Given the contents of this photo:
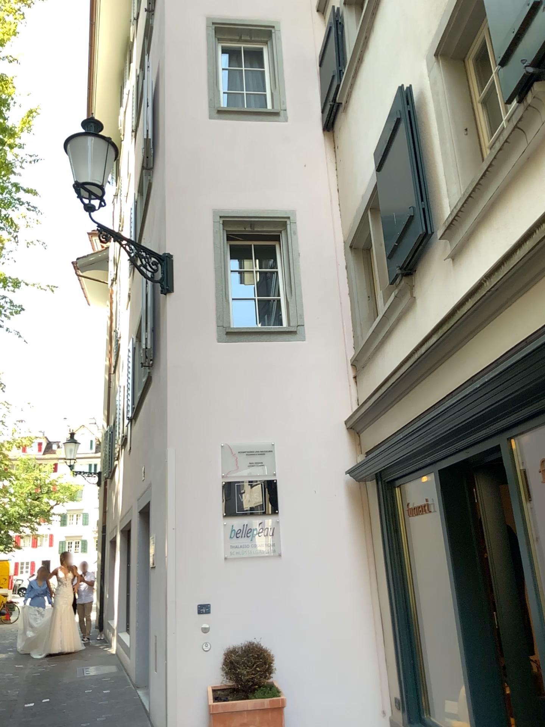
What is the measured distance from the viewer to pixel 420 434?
3543mm

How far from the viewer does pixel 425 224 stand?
12.3 feet

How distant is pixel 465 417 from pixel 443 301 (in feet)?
2.78

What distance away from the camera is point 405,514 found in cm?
467

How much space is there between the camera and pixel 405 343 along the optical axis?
13.9 feet

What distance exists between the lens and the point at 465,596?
12.5 ft

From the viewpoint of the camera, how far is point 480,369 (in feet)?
9.53

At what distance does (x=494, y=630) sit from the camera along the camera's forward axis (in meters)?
3.76

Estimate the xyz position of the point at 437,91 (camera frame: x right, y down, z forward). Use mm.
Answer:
(1040, -1720, 3848)

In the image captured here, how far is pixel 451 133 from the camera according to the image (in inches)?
145

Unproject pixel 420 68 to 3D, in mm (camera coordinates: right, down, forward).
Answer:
(972, -1945, 4016)

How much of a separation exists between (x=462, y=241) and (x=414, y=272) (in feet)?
2.56

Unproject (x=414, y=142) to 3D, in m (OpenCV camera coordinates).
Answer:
(0.94, -1.46, 4.02)

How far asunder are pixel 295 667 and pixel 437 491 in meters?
1.82

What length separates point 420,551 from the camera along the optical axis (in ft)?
15.1
